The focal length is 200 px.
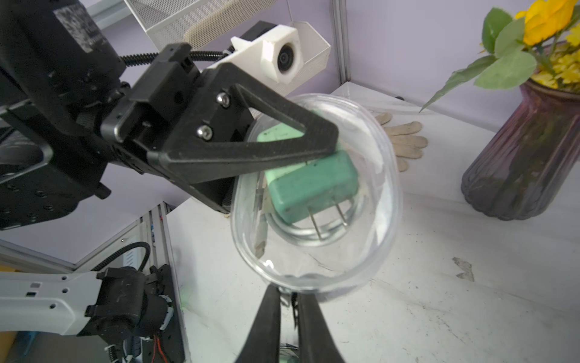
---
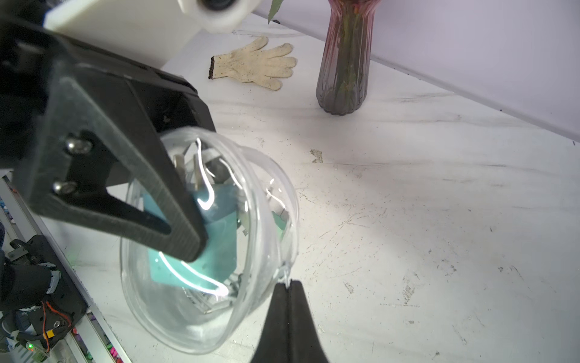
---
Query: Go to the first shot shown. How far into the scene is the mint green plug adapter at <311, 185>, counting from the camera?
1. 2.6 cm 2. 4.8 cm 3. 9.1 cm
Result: 3
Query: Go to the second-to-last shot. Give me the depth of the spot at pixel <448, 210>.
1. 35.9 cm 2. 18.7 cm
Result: 1
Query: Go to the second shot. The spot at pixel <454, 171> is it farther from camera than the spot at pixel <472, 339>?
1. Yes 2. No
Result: 1
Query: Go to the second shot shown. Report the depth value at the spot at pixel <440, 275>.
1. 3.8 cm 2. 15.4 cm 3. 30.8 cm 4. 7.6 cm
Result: 3
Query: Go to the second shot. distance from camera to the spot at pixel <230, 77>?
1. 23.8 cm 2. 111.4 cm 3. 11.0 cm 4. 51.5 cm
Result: 4
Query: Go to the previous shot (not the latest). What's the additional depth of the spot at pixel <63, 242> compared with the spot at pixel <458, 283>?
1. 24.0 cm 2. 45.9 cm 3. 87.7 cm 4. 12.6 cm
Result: 1
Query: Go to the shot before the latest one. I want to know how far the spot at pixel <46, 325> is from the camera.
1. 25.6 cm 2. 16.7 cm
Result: 1
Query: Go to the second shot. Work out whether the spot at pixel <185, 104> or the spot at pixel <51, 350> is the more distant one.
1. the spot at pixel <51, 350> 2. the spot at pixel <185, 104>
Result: 1
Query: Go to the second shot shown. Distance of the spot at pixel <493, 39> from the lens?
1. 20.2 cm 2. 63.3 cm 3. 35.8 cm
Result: 3
